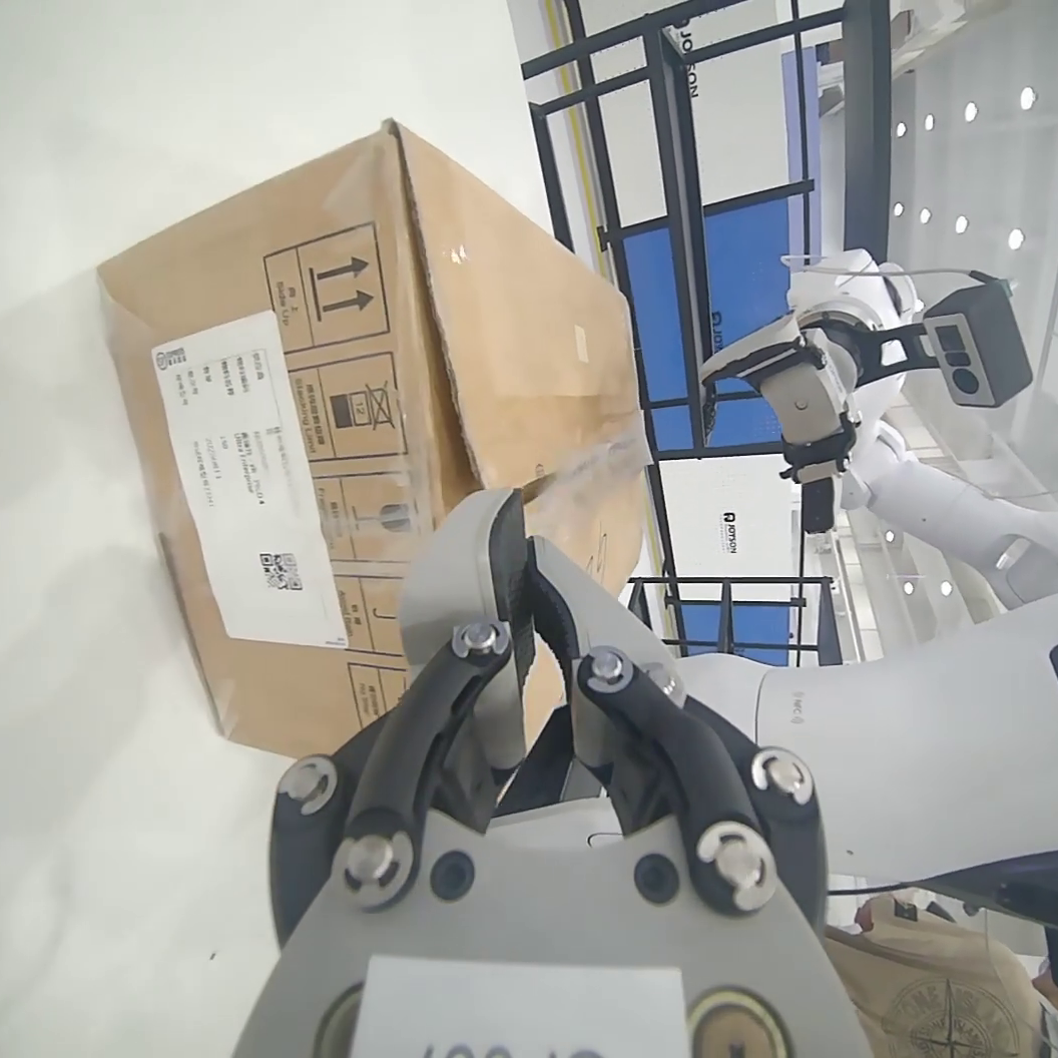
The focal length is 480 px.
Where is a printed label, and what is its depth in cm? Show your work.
Location: (245, 482)
Edge pixels: (211, 328), (283, 643)
Apparent size = √((283 - 211)² + (643 - 328)²) = 323 px
True size ≈ 12.8 cm
Distance from the camera = focal length · true size / apparent size = 480 · 12.8 / 323 = 19.0 cm
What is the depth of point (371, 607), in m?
0.181
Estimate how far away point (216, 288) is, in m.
0.167
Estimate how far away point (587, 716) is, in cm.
8.5
